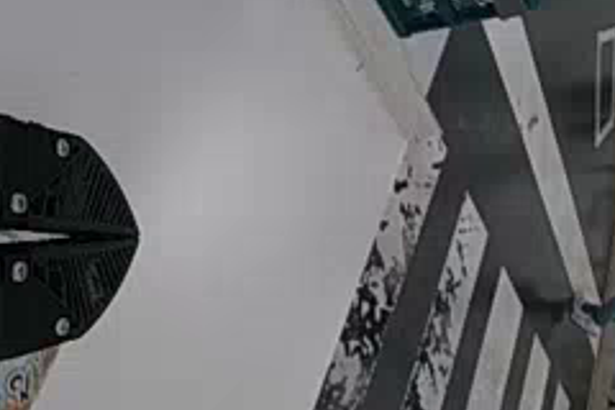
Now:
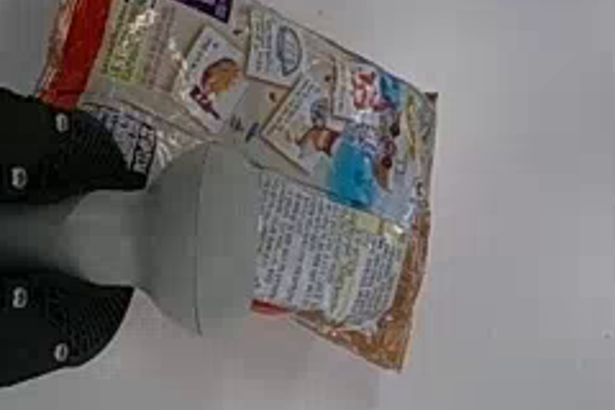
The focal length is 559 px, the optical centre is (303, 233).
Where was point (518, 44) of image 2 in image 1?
[248, 209]
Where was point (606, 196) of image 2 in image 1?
[297, 366]
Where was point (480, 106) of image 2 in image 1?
[181, 266]
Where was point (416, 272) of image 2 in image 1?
out of view
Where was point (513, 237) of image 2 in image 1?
[176, 403]
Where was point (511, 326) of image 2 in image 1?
out of view
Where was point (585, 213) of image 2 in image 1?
[269, 383]
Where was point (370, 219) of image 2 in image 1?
out of view
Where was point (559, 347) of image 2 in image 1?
out of view
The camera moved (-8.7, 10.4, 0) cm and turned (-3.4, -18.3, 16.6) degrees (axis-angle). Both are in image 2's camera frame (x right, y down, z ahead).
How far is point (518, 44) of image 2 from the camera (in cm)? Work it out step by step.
Match in image 1: (248, 209)
Lens distortion: small
Corrected for the turn = (248, 209) rotated by (3.4, 18.3, -16.6) degrees = (417, 166)
Disparity in y = 166 − 44 = 122 px
Pixels from centre = 166 − 233 = -67 px
Depth = (focal length × move down − pixels from centre × move ahead) / disparity = (559 × 10.4 − (-67) × 0) / 122 = (5813.6 − 0) / 122 = 5813.6 / 122 = 47.7 cm
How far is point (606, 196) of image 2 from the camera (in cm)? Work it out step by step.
Match in image 1: (297, 366)
Lens distortion: small
Corrected for the turn = (297, 366) rotated by (3.4, 18.3, -16.6) degrees = (514, 308)
Disparity in y = 308 − 196 = 112 px
Pixels from centre = 308 − 233 = 75 px
Depth = (focal length × move down − pixels from centre × move ahead) / disparity = (559 × 10.4 − 75 × 0) / 112 = (5813.6 − 0) / 112 = 5813.6 / 112 = 51.9 cm
